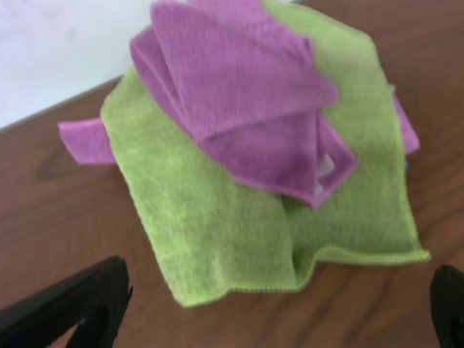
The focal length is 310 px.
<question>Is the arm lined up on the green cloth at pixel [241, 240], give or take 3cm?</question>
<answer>no</answer>
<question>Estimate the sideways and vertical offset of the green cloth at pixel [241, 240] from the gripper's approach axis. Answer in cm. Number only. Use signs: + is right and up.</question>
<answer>(-2.4, -4.8)</answer>
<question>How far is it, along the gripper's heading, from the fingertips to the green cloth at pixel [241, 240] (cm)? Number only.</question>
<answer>8.8</answer>
